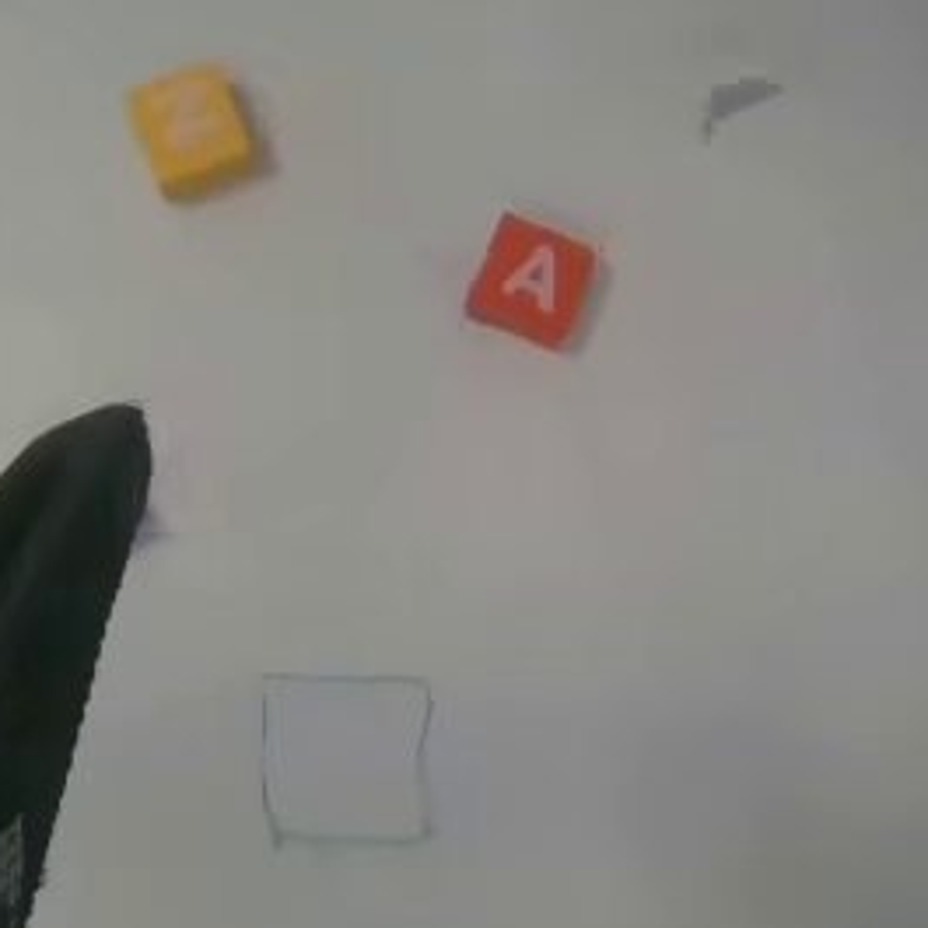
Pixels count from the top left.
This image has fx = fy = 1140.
**Question:** Estimate depth: the yellow block.
a: 68.0cm
b: 32.6cm
c: 141.8cm
**Answer:** b

**Question:** Not the length, the width: how wide is the yellow block?
a: 2.9cm
b: 10.9cm
c: 5.6cm
d: 1.5cm
**Answer:** a

